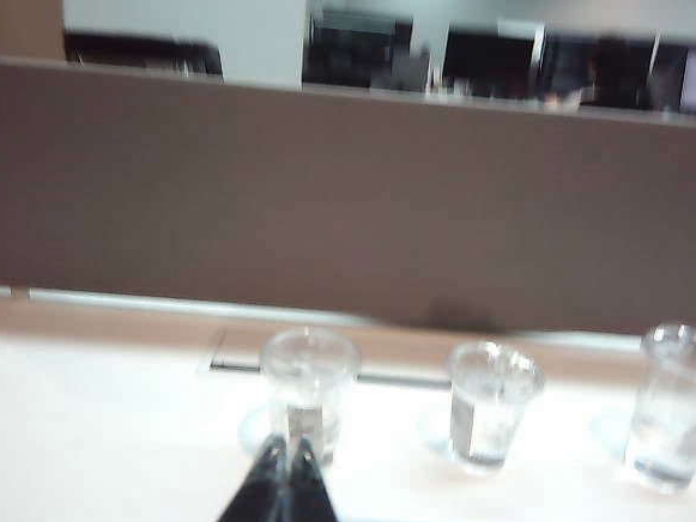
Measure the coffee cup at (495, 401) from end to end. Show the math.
Actual span ≈ 12.4 cm
Edge pixels: (495, 344), (495, 467)
Span in pixels = 467 − 344 = 123 px
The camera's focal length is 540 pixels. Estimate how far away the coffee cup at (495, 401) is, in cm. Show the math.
Depth = focal length × actual span ÷ span in pixels = 540 × 12.4 ÷ 123 = 54.4 cm
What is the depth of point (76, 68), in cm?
67.4
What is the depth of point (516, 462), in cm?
57.5
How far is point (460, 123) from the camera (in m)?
0.677
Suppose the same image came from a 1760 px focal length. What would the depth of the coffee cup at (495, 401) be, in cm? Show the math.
Depth = focal length × actual span ÷ span in pixels = 1760 × 12.4 ÷ 123 = 177.4 cm
